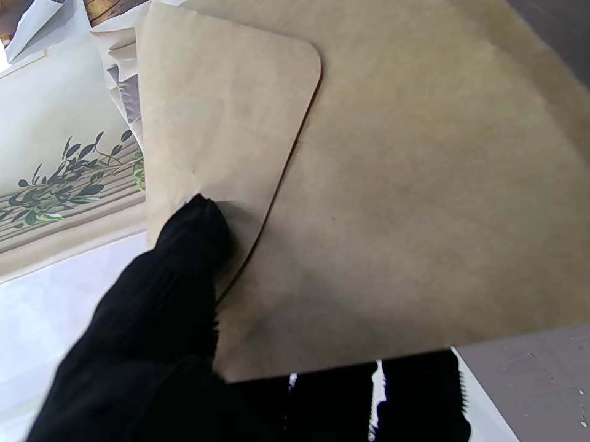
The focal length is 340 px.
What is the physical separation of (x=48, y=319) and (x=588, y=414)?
25.95 inches

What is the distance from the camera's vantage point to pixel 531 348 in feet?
1.102

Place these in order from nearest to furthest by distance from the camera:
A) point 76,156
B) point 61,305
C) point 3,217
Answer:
point 61,305, point 3,217, point 76,156

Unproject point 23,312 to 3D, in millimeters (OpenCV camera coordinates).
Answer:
(-447, 152, 489)

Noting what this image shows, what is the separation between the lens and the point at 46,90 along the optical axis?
0.827 metres

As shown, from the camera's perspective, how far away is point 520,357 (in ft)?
1.168

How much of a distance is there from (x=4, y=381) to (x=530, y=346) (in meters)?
0.659

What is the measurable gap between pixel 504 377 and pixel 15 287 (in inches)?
28.40

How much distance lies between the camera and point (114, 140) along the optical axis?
0.765m

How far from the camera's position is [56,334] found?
469 millimetres

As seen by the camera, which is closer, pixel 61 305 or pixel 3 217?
pixel 61 305

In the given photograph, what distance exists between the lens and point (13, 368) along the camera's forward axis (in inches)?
17.34

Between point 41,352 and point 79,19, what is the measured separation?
2.463 m

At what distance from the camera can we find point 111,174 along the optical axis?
70.0cm

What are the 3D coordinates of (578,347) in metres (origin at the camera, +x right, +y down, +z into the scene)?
(0.214, 0.098, 0.286)

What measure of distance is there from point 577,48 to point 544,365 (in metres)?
0.265

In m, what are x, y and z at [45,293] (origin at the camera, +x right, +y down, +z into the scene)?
(-0.423, 0.122, 0.511)

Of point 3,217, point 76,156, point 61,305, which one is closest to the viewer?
point 61,305

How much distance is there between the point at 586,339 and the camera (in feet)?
0.904

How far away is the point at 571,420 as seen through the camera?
0.328m

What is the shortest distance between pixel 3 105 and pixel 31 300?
0.648m
